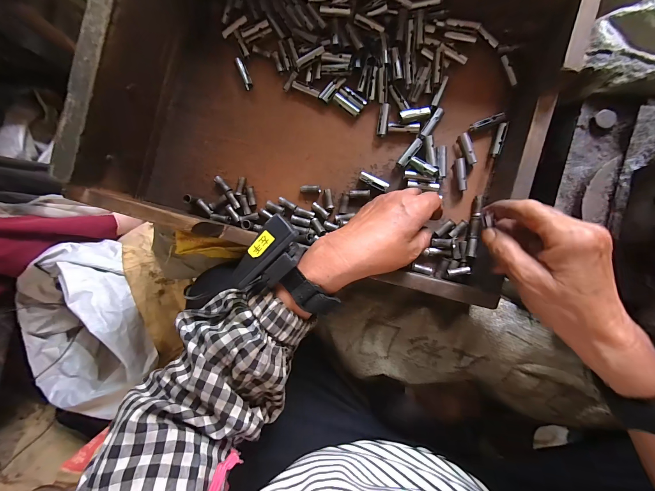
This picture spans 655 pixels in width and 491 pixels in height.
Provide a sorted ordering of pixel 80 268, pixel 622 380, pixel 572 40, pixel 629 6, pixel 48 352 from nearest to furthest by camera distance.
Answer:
pixel 622 380, pixel 572 40, pixel 629 6, pixel 80 268, pixel 48 352

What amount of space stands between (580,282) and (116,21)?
470mm

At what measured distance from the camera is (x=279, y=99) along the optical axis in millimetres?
363

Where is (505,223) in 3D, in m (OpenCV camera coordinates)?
(0.168, -0.021, 0.268)

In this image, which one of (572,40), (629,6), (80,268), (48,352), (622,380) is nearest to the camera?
(622,380)

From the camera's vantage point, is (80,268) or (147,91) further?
(80,268)

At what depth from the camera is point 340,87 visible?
0.346 m

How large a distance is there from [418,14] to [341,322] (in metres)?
0.370

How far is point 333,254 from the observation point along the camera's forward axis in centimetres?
24.7

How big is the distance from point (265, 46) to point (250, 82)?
47mm

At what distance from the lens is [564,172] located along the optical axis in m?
0.304

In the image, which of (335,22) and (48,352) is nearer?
(335,22)

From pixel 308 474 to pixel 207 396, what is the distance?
0.125 meters

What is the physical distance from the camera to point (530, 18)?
0.317 m

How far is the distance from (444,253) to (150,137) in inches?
15.57

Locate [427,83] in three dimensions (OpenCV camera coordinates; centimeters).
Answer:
(11.7, -18.9, 33.3)

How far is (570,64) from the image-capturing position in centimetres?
25.8

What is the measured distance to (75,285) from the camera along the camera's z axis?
0.501 metres

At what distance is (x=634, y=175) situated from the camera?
27.0 centimetres

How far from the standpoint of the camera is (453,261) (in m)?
0.337

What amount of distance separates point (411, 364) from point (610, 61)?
0.378 m

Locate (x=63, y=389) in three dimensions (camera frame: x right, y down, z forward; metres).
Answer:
(-0.567, 0.309, 0.603)
